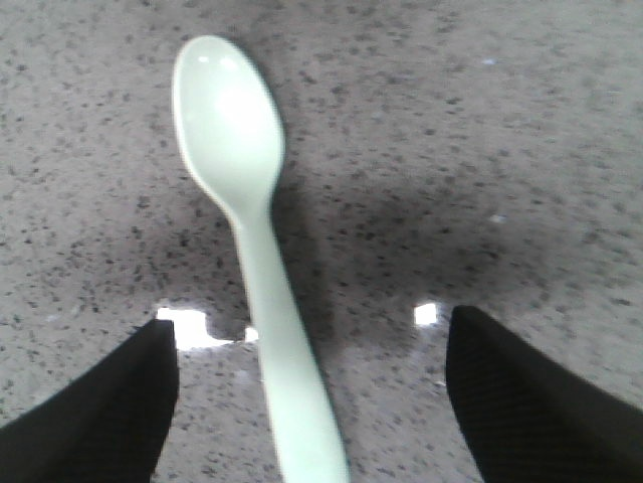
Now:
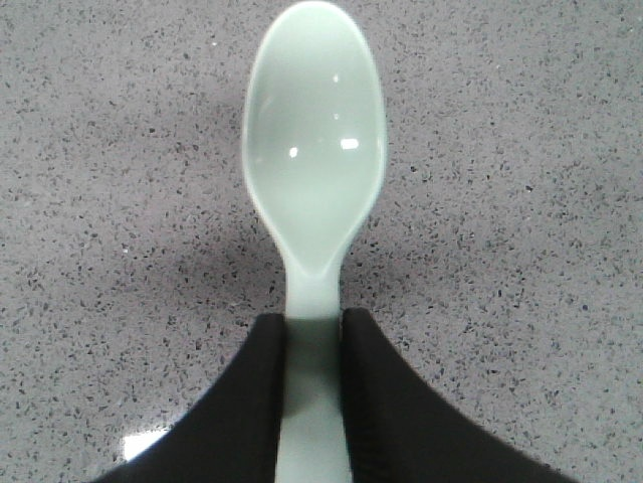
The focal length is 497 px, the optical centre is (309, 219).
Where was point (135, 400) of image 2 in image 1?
[99, 308]
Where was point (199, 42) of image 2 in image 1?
out of view
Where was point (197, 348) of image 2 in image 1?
[184, 243]
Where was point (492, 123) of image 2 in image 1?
out of view
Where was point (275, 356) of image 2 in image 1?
on the gripper
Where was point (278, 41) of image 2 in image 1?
moved
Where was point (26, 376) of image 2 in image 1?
out of view
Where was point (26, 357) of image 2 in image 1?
out of view
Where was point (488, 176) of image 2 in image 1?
out of view
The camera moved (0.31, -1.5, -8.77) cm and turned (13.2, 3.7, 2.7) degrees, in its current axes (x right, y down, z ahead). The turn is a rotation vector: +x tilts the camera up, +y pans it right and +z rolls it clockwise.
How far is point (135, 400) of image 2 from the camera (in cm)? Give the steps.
In image 1: (99, 308)
Lens distortion: small
Corrected for the turn = (99, 308) rotated by (-13.2, -3.7, -2.7) degrees = (50, 451)
Parallax in x = 50 - 135 = -85 px
Pixels from centre = 50 - 309 = -259 px
Depth = (focal length * move right - pixels from centre * move ahead) / parallax = (497 * 0.31 - (-259) * (-8.77)) / (-85) = (154.07 - 2271.43) / (-85) = -2117.36 / (-85) = 24.9 cm
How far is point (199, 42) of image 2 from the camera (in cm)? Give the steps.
In image 1: out of view, so can't triangulate
Estimated depth ≈ 28.6 cm
